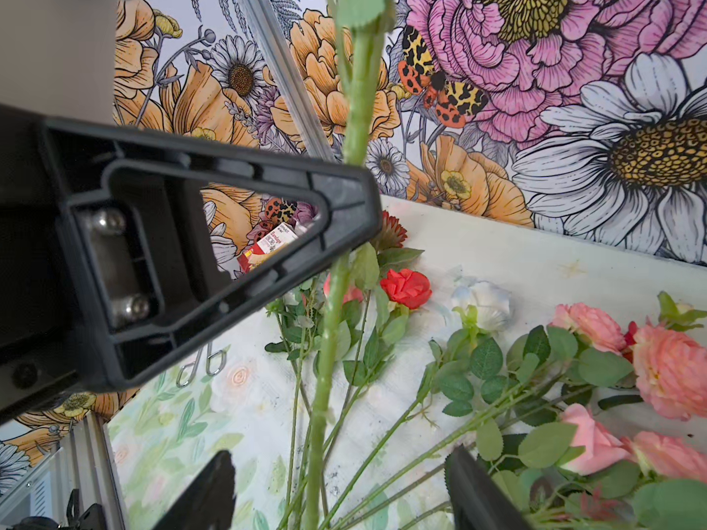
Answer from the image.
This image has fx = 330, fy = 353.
The depth of the spot at pixel (120, 230) is 8.4 cm.
The camera is separated from the spot at pixel (536, 319) by 44.7 cm.
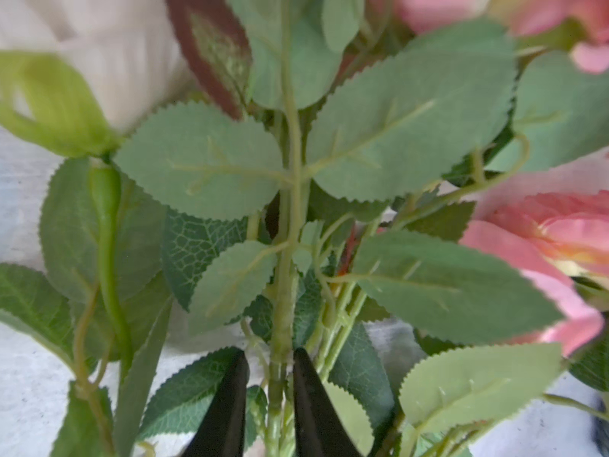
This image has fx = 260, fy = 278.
The depth of the spot at pixel (322, 376) is 10.8 cm.
The camera is separated from the spot at pixel (388, 326) by 14.6 cm.
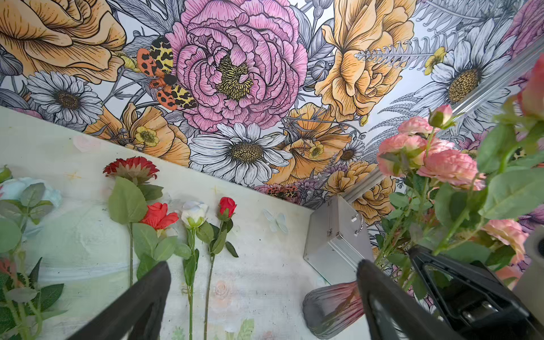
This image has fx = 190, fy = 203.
The depth of the spot at pixel (351, 238) is 62.0 cm.
The camera is separated from the spot at pixel (205, 299) by 39.9 cm.
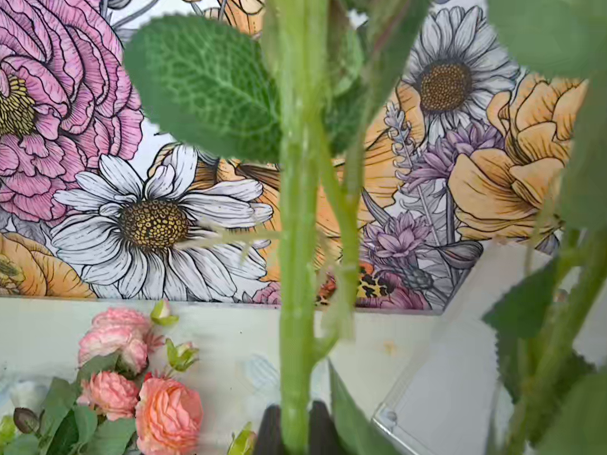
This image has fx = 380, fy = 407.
The depth of the spot at pixel (452, 43) is 36.0 cm.
The camera is separated from the spot at pixel (189, 375) by 48.2 cm.
